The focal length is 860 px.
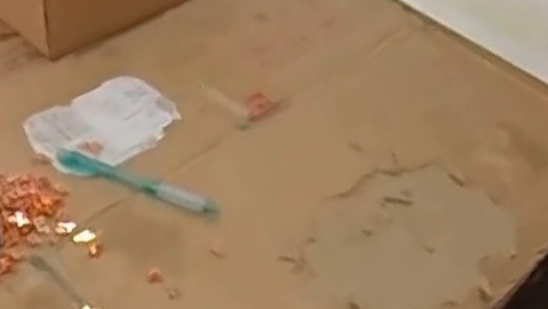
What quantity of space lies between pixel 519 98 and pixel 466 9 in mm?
129

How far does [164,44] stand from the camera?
29.49 inches

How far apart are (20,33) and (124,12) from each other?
9.3 cm

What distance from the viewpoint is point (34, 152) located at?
0.633 m

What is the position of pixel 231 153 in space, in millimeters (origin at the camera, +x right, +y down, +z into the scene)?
(-33, -1, 656)

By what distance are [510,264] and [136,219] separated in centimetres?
26.8

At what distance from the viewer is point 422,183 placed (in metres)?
0.668

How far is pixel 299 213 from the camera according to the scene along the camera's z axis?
63.2 cm

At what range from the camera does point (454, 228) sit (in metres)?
0.643

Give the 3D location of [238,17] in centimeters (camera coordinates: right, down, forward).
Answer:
(-3.3, -12.5, 78.5)

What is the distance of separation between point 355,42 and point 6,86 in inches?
12.06

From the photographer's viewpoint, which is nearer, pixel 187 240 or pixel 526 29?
pixel 187 240

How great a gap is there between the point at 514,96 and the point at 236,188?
0.882ft

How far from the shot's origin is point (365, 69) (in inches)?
29.67

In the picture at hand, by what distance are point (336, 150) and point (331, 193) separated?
4.8 centimetres

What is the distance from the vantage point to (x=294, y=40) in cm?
76.8

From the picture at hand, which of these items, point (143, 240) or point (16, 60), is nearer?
point (143, 240)

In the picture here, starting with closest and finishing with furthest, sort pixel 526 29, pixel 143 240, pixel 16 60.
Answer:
1. pixel 143 240
2. pixel 16 60
3. pixel 526 29

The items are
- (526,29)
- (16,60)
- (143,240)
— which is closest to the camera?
(143,240)

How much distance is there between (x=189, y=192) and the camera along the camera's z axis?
0.615m

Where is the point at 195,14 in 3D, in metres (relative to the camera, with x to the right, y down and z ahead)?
(-0.073, -0.128, 0.782)

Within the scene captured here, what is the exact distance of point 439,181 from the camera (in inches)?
26.60

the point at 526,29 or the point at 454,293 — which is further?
the point at 526,29
